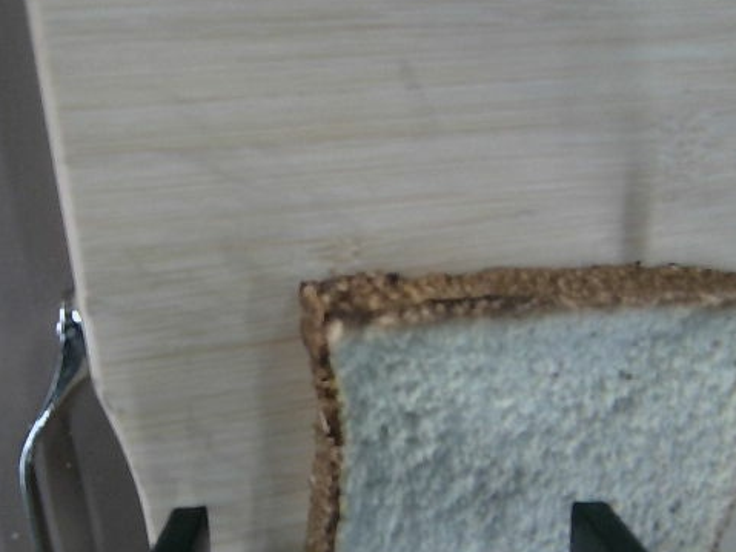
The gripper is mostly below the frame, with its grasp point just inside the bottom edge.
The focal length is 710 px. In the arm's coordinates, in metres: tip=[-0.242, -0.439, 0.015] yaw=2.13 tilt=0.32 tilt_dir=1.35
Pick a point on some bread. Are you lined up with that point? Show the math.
Bread: at (530, 474)
Spot straight below the gripper: (387, 534)
Gap right in the picture ~ 0.029 m
Gap up in the picture ~ 0.016 m
Picture right, in the arm's axes = (cos(yaw), sin(yaw)) = (cos(2.13), sin(2.13)) = (-0.531, 0.848)
Picture up, in the arm's axes = (-sin(yaw), cos(yaw)) = (-0.848, -0.531)
Move = gap right * picture right + gap up * picture up = 0.029 * (-0.531, 0.848) + 0.016 * (-0.848, -0.531) = (-0.029, 0.016) m
New position = tip + move = (-0.242, -0.439) + (-0.029, 0.016) = (-0.271, -0.423) m
Length of the move = sqrt((-0.029)**2 + 0.016**2) = 0.033 m
Lined up (within 0.02 m)? 0.033 >= 0.02, so no
